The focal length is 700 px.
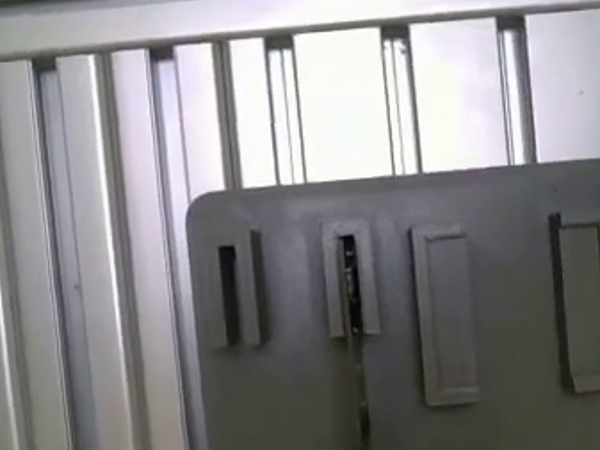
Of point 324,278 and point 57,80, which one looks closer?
point 324,278

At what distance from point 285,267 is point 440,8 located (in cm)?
10.3

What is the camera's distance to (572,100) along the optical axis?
240 mm

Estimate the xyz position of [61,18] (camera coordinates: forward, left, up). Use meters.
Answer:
(0.251, 0.081, 0.069)

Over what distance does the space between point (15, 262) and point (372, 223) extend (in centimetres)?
12.3

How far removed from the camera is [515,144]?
0.241m

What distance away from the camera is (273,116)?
24.7cm

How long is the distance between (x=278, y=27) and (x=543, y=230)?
0.370 ft

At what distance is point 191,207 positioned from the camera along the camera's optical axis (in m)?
0.238

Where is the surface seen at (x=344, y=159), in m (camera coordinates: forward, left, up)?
(0.242, -0.015, 0.022)

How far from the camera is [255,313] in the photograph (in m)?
0.210

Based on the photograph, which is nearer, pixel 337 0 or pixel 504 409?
pixel 504 409

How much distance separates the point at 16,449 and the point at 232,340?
3.62 inches

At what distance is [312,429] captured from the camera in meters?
0.227

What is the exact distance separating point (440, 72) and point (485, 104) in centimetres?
1.9

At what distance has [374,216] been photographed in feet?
0.761

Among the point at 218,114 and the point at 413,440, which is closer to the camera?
the point at 413,440

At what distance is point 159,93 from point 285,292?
83 mm

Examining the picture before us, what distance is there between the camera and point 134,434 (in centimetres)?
23.8

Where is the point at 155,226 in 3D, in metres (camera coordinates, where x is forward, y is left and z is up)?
(0.245, 0.049, -0.001)

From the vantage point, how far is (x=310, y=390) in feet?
0.750
